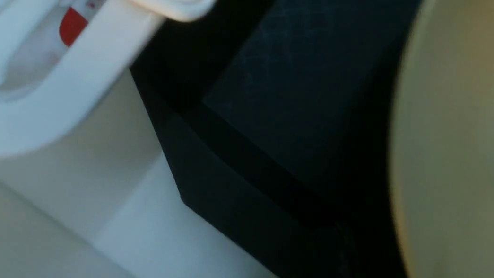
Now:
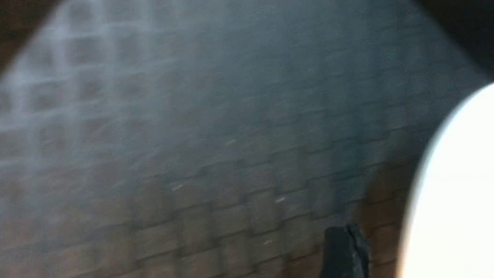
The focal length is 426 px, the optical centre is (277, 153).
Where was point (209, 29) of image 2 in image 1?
out of view
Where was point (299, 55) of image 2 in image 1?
out of view
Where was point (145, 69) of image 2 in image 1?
out of view
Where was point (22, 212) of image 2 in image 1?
out of view
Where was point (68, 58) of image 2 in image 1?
out of view
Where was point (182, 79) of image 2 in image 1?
out of view
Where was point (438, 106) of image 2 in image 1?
out of view
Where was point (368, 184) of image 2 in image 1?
out of view
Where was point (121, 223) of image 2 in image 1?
out of view
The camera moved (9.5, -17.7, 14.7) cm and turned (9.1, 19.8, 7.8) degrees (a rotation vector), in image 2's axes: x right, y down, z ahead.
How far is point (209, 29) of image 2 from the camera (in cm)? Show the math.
Match in image 1: out of view, so can't triangulate
Depth ≈ 13.5 cm
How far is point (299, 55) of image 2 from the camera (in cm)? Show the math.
Match in image 1: out of view, so can't triangulate
Depth ≈ 14.8 cm
